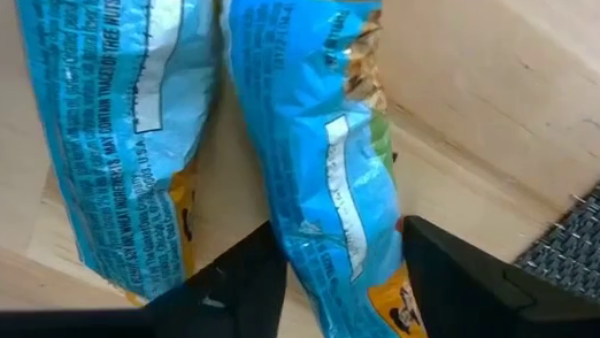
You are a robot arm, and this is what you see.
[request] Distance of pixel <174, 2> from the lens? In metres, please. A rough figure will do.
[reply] Around 0.06 metres.
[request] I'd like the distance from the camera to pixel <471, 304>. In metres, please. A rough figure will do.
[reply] About 0.07 metres from the camera.
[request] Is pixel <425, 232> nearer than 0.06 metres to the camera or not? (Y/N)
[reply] N
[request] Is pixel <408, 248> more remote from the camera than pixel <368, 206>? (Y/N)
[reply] Y
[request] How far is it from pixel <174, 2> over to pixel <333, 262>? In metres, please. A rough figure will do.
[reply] Looks like 0.06 metres.
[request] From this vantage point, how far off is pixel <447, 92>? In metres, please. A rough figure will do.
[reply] Estimated at 0.09 metres.
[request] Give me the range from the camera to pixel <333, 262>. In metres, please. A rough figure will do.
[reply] Maybe 0.08 metres.
